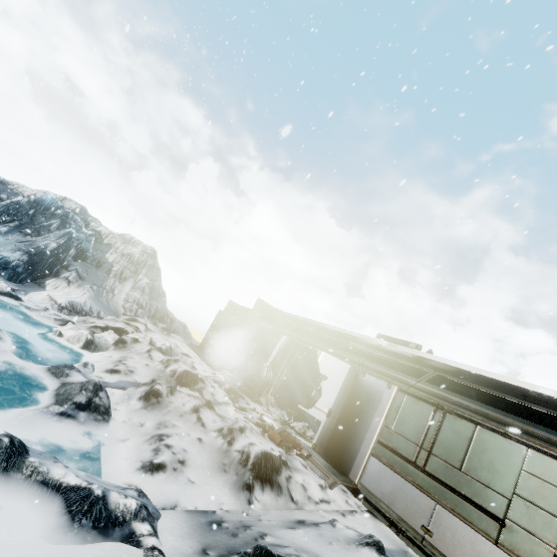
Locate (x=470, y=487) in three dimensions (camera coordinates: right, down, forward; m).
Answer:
(3.73, 4.08, 6.19)

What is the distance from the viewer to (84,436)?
6.17 meters

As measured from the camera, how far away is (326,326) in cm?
1682

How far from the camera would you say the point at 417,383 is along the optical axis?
28.6ft

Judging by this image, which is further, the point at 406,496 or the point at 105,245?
the point at 105,245

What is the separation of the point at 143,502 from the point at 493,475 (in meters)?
6.26

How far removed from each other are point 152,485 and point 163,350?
8.77 meters

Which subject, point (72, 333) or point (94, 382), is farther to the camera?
point (72, 333)

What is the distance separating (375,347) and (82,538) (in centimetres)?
1107

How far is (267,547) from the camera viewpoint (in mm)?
4092

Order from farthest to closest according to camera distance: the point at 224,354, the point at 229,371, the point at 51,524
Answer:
1. the point at 224,354
2. the point at 229,371
3. the point at 51,524

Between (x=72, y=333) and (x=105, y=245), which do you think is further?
(x=105, y=245)

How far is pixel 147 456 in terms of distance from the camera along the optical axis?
6.03 m

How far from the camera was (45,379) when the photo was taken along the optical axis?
7667 mm

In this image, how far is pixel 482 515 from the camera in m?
5.85

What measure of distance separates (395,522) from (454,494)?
149 centimetres

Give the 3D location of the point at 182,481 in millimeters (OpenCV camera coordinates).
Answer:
(-1751, 3728, 5732)

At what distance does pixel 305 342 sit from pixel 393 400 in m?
5.00

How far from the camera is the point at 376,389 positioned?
9093 mm

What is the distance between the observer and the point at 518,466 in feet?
19.1

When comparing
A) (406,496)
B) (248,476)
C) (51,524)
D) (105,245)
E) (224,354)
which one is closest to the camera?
(51,524)

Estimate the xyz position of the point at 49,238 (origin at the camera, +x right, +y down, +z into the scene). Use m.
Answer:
(-13.38, -2.28, 18.40)

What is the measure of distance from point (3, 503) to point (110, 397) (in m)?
4.68
